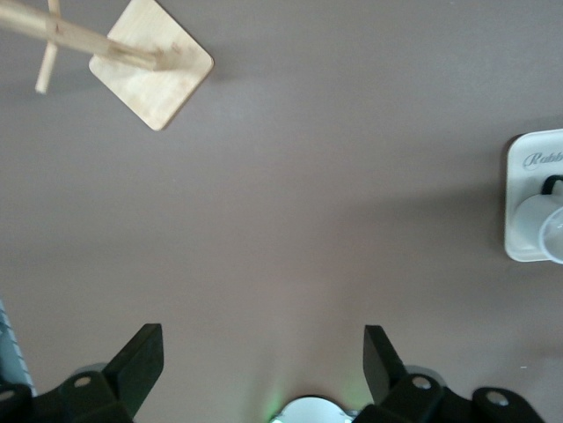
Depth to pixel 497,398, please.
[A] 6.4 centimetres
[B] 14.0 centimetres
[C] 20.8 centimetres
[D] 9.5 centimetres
[D]
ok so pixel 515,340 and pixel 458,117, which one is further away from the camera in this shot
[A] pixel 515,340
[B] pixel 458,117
[A]
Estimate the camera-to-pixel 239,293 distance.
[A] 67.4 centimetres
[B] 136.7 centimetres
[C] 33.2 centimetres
[A]
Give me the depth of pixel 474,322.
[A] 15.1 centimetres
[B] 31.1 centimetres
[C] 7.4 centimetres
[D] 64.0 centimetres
[D]
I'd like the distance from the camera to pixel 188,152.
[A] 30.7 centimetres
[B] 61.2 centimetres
[B]
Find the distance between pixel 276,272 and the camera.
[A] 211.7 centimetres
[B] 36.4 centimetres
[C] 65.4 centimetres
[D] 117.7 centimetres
[C]
